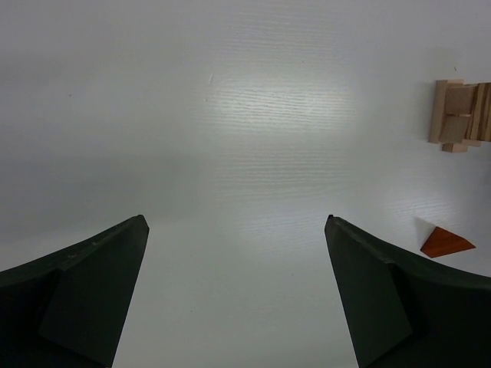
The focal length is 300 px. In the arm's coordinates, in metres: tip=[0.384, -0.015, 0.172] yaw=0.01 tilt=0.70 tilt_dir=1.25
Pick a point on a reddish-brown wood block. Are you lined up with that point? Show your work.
Reddish-brown wood block: pixel (442, 243)
Where the gripper would land if it went straight down: (198, 169)
Gap right in the picture: about 0.319 m
Gap up in the picture: about -0.117 m
Picture right, in the arm's axes = (cos(yaw), sin(yaw)) = (cos(0.01), sin(0.01)) = (1.000, 0.010)
Picture up, in the arm's axes = (-sin(yaw), cos(yaw)) = (-0.010, 1.000)
Move = gap right * picture right + gap up * picture up = 0.319 * (1.000, 0.010) + (-0.117) * (-0.010, 1.000) = (0.320, -0.114) m
New position = tip + move = (0.384, -0.015) + (0.320, -0.114) = (0.704, -0.129) m
Distance to move = sqrt(0.320^2 + (-0.114)^2) = 0.340 m
Lined up (within 0.02 m)? 0.340 >= 0.02, so no
